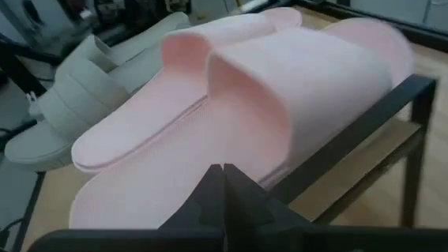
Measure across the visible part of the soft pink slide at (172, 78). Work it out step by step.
True span: about 20.0 cm
Edges: (72, 159), (253, 14)
Span in the image = sqrt((253 - 72)^2 + (159 - 14)^2) = 232 px
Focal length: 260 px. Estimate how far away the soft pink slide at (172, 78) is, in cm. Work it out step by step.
Distance from the camera = focal length * true span / span in the image = 260 * 20.0 / 232 = 22.4 cm
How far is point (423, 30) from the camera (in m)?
0.402
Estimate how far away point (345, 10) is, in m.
0.543
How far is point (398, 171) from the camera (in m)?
0.276
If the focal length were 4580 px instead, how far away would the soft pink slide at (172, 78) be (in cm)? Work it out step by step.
Distance from the camera = focal length * true span / span in the image = 4580 * 20.0 / 232 = 394.8 cm
